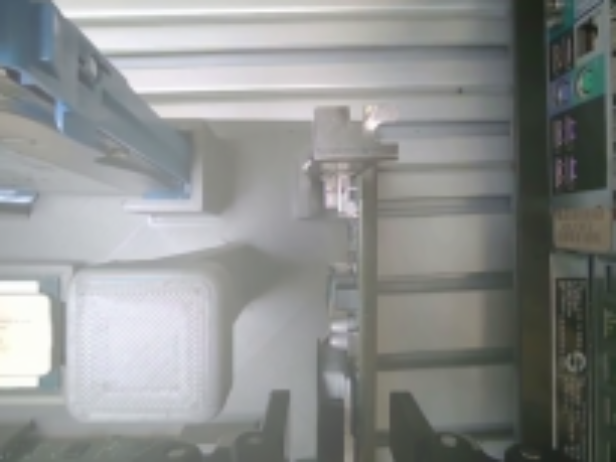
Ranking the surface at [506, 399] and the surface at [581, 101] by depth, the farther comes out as the surface at [506, 399].
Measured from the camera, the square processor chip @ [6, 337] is 20 cm away.
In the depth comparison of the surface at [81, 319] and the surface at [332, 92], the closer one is the surface at [81, 319].
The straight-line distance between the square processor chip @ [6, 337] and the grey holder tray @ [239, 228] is 12 cm.
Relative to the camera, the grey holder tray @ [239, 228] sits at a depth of 22 cm.
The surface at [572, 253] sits 20 cm from the camera.
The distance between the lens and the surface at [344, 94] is 23 cm.
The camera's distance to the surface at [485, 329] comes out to 23 cm.
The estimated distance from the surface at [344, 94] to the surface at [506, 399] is 18 cm.
